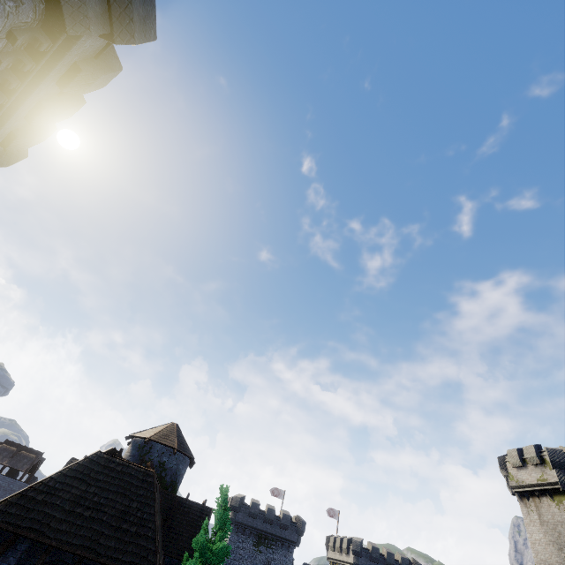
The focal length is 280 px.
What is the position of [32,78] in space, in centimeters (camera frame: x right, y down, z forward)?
(-746, -609, 842)

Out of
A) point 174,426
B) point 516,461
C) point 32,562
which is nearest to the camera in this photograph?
point 32,562

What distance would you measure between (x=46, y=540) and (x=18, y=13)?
16.3m

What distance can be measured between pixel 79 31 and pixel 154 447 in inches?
1040

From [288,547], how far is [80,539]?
43.0 meters

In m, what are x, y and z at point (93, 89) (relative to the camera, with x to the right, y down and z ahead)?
(-6.91, -7.04, 10.31)

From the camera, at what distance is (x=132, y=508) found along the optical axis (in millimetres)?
12430

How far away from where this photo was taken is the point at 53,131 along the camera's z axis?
41.3 ft

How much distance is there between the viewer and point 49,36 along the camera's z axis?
7.27 m

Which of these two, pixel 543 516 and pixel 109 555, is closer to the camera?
pixel 109 555

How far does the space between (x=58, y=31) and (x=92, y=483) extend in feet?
54.3

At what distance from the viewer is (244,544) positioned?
40312mm

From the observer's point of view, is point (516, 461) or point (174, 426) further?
point (516, 461)

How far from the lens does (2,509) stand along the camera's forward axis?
10.7 metres

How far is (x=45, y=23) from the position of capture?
7.02 meters

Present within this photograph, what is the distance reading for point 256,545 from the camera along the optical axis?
40.7m

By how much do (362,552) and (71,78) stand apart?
61906mm

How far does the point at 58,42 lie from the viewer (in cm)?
738

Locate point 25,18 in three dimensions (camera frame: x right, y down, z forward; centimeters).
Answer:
(-597, -613, 655)

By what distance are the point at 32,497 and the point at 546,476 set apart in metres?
44.3

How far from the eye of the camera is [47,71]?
8273 mm

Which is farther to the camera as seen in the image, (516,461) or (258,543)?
(258,543)

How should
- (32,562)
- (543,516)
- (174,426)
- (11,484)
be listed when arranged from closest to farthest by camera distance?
1. (32,562)
2. (174,426)
3. (543,516)
4. (11,484)
